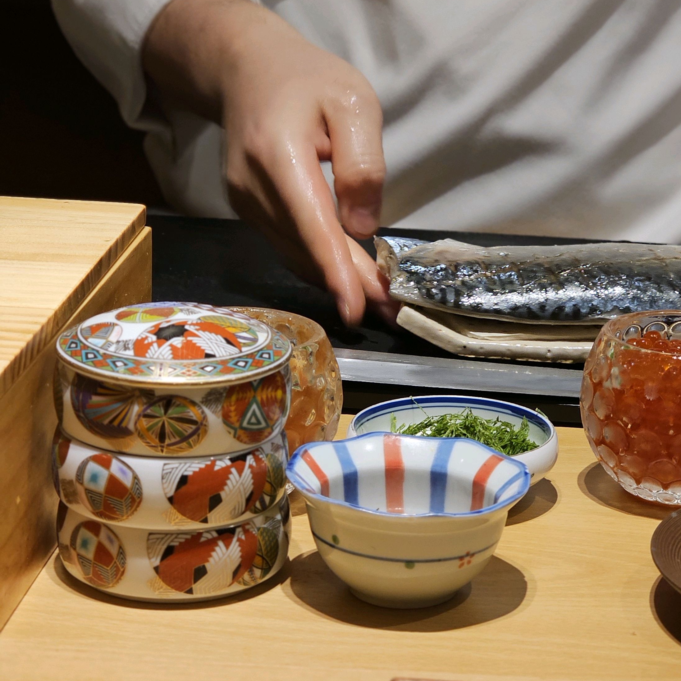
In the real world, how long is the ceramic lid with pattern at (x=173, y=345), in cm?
9.5 cm
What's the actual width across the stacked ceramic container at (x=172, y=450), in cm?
9.4 cm
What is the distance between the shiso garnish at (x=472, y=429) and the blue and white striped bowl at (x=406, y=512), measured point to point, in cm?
10.5 cm
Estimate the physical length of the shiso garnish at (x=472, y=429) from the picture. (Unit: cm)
7.2 cm
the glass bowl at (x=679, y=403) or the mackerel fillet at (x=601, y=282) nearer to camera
the glass bowl
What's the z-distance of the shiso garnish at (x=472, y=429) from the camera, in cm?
81.2 cm
